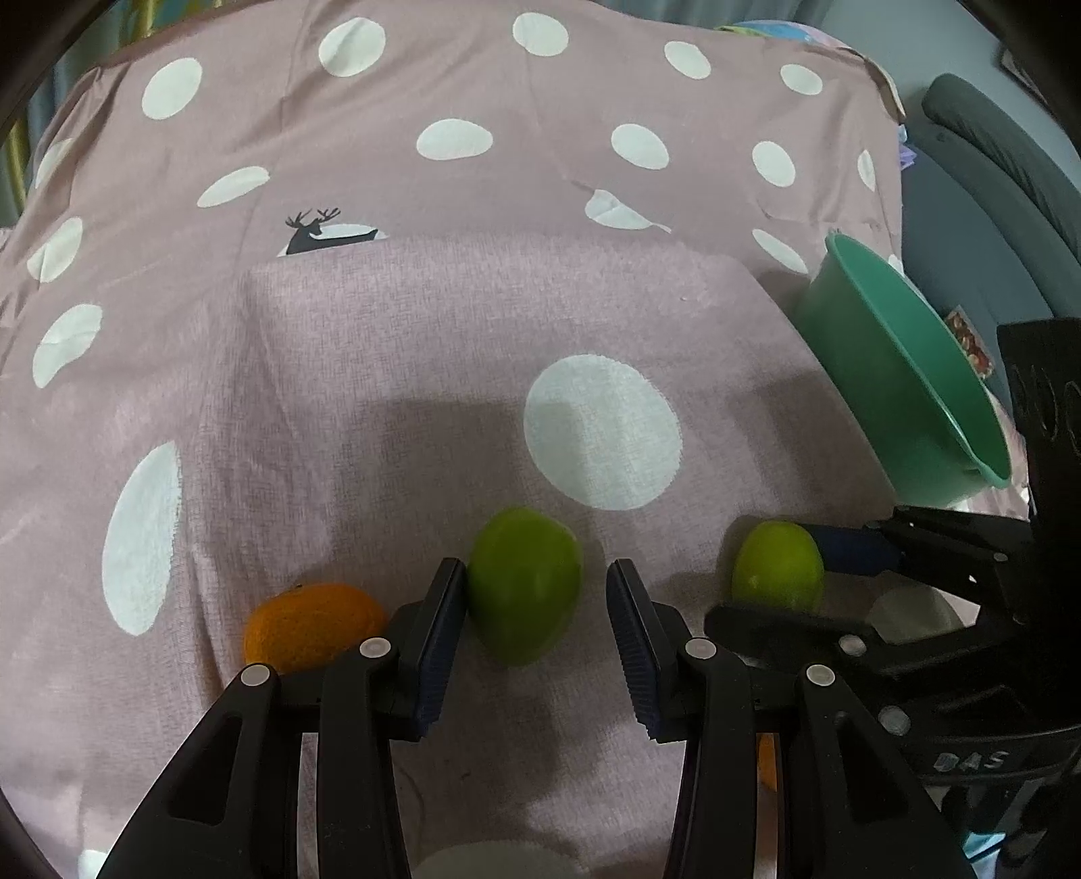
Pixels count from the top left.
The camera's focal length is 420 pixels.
Q: Do you know how wide the green fruit at (523,587) is?
A: 3.1 cm
Q: Compare the green fruit at (523,587) with the spotted cloth at (346,282): which one is closer to the camera?
A: The green fruit
Q: How much is the distance from the green fruit at (523,587) to the spotted cloth at (346,282)?
A: 14.7 cm
